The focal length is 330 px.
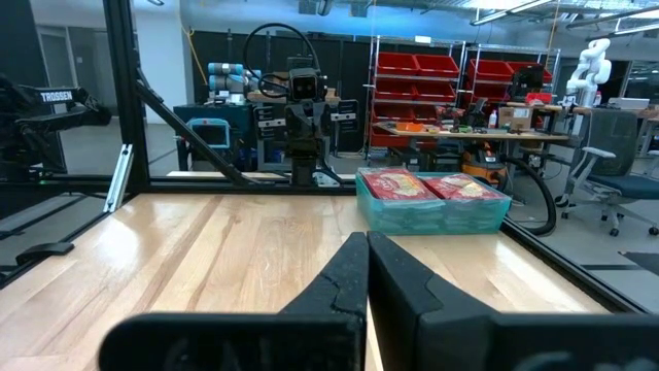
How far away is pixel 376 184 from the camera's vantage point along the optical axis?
627 millimetres

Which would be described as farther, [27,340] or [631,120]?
[631,120]

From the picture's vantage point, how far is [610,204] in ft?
9.364

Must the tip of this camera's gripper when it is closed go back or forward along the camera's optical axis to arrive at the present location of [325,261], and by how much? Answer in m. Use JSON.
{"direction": "forward", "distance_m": 0.371}

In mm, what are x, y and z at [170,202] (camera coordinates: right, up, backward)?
(-329, -31, -677)

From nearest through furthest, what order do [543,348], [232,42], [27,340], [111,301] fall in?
[543,348]
[27,340]
[111,301]
[232,42]

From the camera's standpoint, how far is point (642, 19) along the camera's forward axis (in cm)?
453.4

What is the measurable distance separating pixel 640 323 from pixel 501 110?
382.3 centimetres

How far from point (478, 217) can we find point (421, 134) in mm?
2590

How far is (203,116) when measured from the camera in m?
2.685

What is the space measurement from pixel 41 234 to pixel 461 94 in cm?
408.5

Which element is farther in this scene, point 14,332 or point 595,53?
point 595,53

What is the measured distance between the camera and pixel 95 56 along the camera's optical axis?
3.991 metres

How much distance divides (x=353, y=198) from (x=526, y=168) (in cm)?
295.2

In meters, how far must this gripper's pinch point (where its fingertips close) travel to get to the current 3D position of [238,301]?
0.320

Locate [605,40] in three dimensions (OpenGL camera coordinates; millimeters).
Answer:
(2409, 1286, -2888)

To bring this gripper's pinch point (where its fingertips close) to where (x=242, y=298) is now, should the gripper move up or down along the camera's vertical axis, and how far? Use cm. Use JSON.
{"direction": "down", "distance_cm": 11.2}

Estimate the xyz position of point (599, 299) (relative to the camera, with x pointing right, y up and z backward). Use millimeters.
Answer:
(335, -139, -410)

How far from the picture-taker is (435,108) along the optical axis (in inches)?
154.21

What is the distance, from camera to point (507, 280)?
45.0 centimetres

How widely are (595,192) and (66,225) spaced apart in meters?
3.593

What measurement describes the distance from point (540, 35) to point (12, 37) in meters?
5.704

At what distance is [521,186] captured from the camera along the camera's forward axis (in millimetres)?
3468

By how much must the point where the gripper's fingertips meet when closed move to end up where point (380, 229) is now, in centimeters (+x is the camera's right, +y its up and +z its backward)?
(7.3, -5.2, -45.5)

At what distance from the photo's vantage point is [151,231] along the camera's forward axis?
1.787 ft

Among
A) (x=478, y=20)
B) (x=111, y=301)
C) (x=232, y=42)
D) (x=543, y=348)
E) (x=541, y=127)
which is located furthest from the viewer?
(x=478, y=20)

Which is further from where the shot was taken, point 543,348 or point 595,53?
point 595,53
